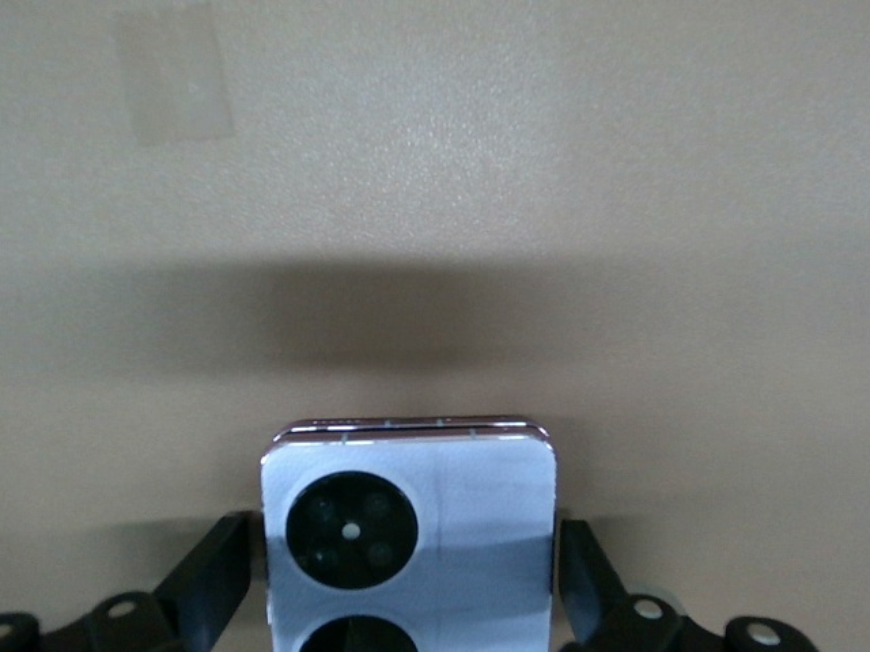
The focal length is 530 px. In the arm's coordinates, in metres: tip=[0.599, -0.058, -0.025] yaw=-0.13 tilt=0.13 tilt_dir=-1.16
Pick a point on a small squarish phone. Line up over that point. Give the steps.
Small squarish phone: pixel (409, 526)
Spot straight below the gripper: (406, 530)
Error right in the picture ~ 0.001 m
Error up in the picture ~ 0.019 m
Picture right, in the arm's axes = (cos(yaw), sin(yaw)) = (cos(-0.13), sin(-0.13)) = (0.992, -0.130)
Picture up, in the arm's axes = (-sin(yaw), cos(yaw)) = (0.130, 0.992)
Move = error right * picture right + error up * picture up = 0.001 * (0.992, -0.130) + 0.019 * (0.130, 0.992) = (0.003, 0.019) m
Goal = tip + move = (0.599, -0.058) + (0.003, 0.019) = (0.602, -0.039) m
Length of the move = sqrt(0.003**2 + 0.019**2) = 0.019 m
Already lined up (within 0.02 m)? 0.019 < 0.02, so yes
